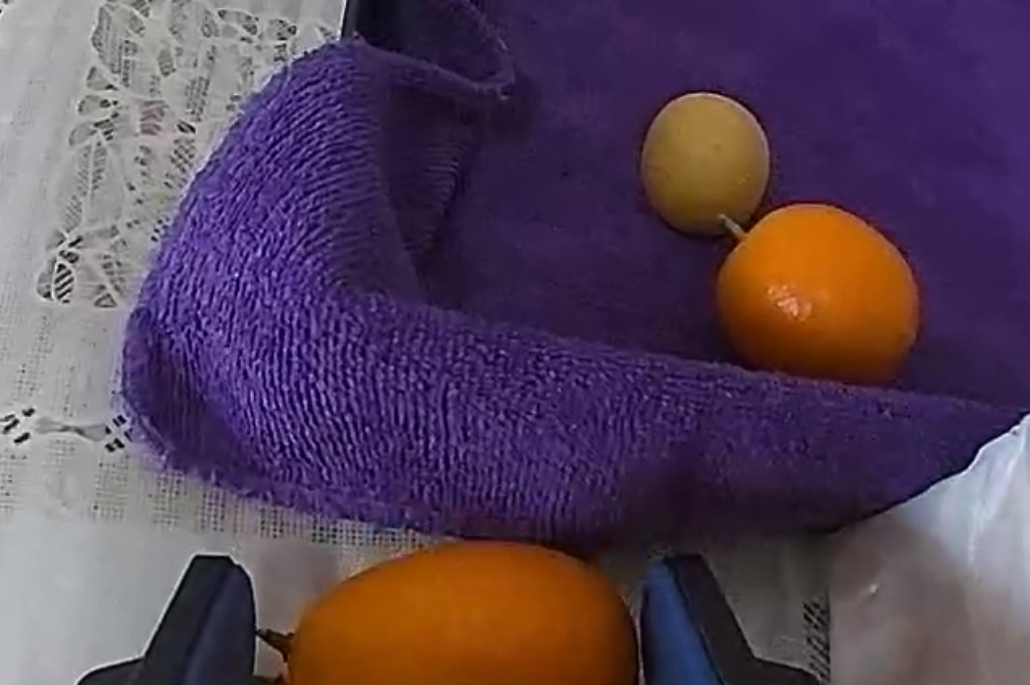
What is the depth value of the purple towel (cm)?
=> approx. 11.8cm
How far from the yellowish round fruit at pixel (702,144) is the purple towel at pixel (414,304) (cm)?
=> approx. 7.4cm
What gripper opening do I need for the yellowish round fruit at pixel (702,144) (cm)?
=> approx. 2.3cm
